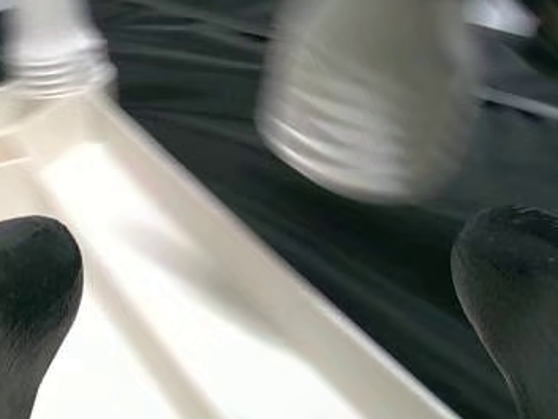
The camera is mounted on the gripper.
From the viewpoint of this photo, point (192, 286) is 24.2 centimeters away.
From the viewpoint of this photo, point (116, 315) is 22.2 centimeters away.
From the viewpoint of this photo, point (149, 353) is 20.8 centimeters away.
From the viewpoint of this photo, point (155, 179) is 28.7 centimeters away.
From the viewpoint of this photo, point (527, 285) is 8.5 centimeters away.
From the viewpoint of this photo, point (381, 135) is 15.8 centimeters away.
